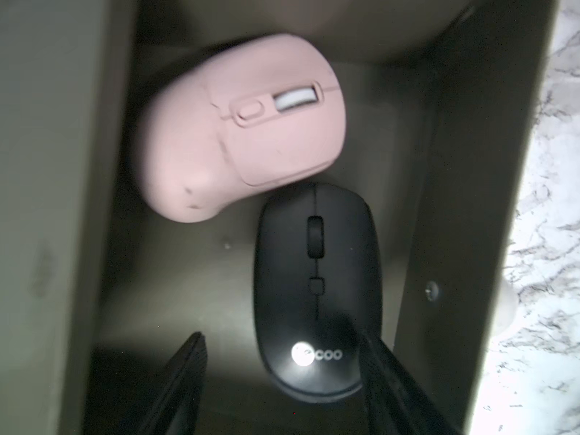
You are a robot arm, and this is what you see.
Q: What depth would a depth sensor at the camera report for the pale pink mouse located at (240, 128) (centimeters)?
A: 9.9 centimeters.
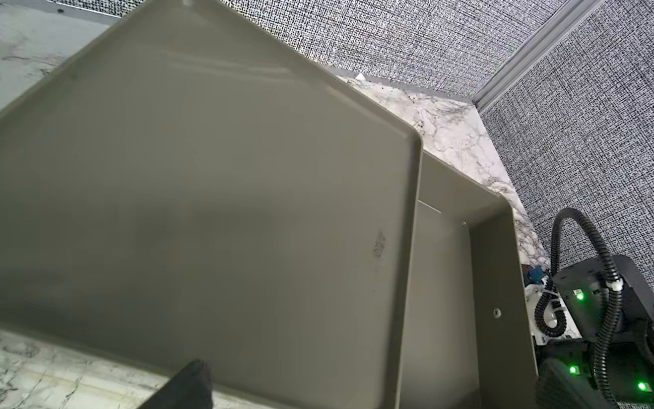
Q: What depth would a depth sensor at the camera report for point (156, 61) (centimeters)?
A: 19.1 centimeters.
